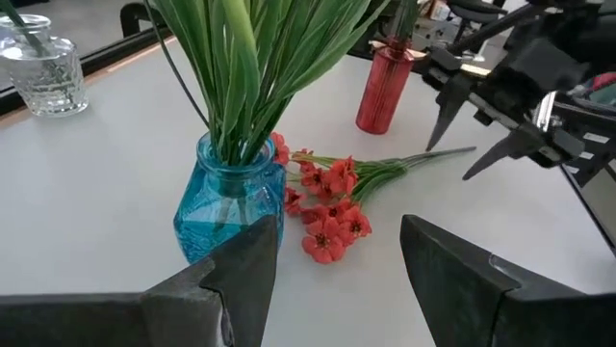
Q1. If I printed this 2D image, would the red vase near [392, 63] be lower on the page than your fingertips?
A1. no

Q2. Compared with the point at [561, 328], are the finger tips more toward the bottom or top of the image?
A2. top

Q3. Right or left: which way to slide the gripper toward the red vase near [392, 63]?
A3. right

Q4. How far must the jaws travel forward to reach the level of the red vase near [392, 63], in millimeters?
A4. ~331 millimeters

